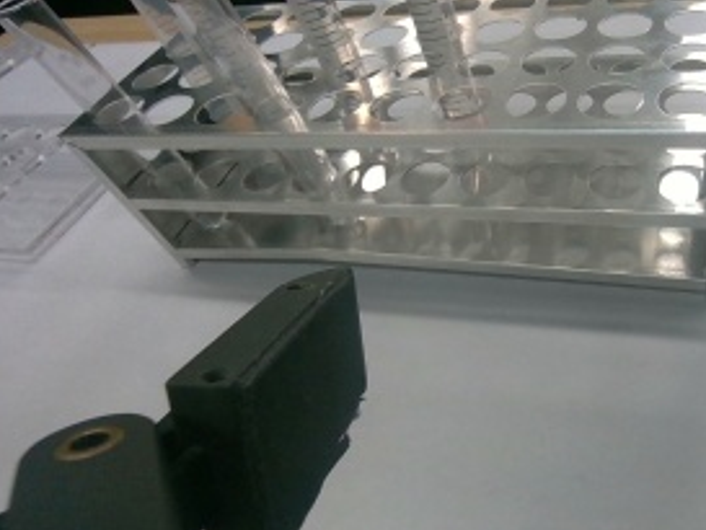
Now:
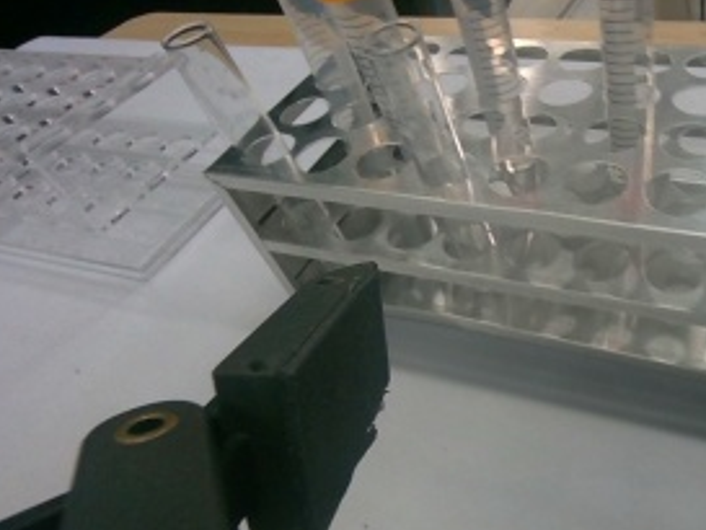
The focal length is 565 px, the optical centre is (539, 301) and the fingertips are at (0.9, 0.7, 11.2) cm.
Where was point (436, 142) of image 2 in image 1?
[268, 87]
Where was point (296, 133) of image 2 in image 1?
[145, 94]
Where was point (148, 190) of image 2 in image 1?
[24, 174]
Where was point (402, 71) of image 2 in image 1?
[226, 26]
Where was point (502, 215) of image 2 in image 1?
[345, 139]
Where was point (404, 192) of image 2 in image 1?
[249, 131]
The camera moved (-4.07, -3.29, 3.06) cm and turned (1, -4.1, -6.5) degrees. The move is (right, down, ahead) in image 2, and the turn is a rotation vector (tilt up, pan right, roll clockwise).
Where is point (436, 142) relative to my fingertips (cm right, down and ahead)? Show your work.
Same point in image 1: (268, 87)
Lens distortion: small
With the camera's turn undone = (268, 87) rotated by (-1, 4.1, 6.5) degrees = (342, 78)
Shift in x = 342 - 436 = -94 px
Pixels from centre = 342 - 539 = -197 px
Depth = (focal length × move right - pixels from centre × move ahead) / shift = (565 × (-4.07) - (-197) × 3.06) / (-94) = (-2299.55 - (-602.82)) / (-94) = -1696.73 / (-94) = 18.1 cm
Right of the camera = (x - centre x) × depth / focal length = (436 - 539) × 18.1 / 565 = -3.3 cm
Down from the camera = (y - centre y) × depth / focal length = (142 - 301) × 18.1 / 565 = -5.1 cm
From the fingertips = (right, down, depth) - fingertips = (-3.3, -5.1, 18.1) - (0.9, 0.7, 11.2) = (-4.2, -5.8, 6.9) cm
Would the fingertips close on that exact spot? no
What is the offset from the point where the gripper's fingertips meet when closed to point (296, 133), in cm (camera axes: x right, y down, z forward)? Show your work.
Same point in image 1: (145, 94)
Lens distortion: small
With the camera's turn undone = (145, 94) rotated by (-1, 4.1, 6.5) degrees = (228, 75)
Shift in x = 228 - 296 = -68 px
Pixels from centre = 228 - 539 = -311 px
Depth = (focal length × move right - pixels from centre × move ahead) / shift = (565 × (-4.07) - (-311) × 3.06) / (-68) = (-2299.55 - (-951.66)) / (-68) = -1347.89 / (-68) = 19.8 cm
Right of the camera ≈ -8.7 cm
Down from the camera ≈ -6.0 cm
From the fingertips = (right, down, depth) - fingertips = (-8.7, -6.0, 19.8) - (0.9, 0.7, 11.2) = (-9.6, -6.7, 8.6) cm
Would the fingertips close on that exact spot? no
